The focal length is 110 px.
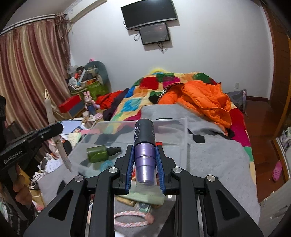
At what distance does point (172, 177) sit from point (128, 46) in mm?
1855

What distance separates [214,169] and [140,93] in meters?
0.71

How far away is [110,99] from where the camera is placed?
125.2cm

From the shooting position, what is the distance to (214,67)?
1.29m

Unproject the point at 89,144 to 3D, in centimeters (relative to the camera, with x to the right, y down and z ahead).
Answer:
(-15.9, 7.1, 30.3)

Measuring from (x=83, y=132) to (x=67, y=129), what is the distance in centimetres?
20.1

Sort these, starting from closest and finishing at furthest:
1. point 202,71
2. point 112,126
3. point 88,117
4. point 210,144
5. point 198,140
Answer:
point 210,144
point 198,140
point 112,126
point 88,117
point 202,71

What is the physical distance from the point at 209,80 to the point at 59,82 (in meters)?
2.12

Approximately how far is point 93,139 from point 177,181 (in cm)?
29.6

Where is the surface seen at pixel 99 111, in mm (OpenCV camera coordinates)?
(-517, -113, 1256)

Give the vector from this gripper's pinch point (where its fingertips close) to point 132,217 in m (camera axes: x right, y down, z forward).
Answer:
(-0.022, 0.139, 0.019)

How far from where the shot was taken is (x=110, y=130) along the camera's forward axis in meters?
0.33

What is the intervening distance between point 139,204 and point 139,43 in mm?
1802

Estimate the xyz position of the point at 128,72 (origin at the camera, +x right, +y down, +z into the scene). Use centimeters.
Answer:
(-24.5, -81.0, 174.6)

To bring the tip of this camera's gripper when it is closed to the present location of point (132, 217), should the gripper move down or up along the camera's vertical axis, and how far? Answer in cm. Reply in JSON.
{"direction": "down", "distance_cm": 13.8}

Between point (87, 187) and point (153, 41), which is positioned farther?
point (153, 41)

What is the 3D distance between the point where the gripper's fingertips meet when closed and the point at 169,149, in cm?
15.5

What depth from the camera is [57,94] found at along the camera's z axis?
147.9 centimetres

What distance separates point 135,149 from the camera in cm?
12.0

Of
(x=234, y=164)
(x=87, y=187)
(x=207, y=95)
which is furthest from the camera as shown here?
(x=207, y=95)

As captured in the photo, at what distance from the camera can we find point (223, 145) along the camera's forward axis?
22.6 cm

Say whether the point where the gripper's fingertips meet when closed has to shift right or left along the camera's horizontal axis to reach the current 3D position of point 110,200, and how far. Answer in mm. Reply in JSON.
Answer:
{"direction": "left", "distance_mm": 20}

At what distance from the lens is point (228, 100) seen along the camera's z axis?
40.2 cm

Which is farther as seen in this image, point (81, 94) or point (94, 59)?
point (94, 59)

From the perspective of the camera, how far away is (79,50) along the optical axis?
1615 millimetres

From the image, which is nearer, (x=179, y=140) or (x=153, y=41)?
(x=179, y=140)

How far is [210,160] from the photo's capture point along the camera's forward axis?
0.664ft
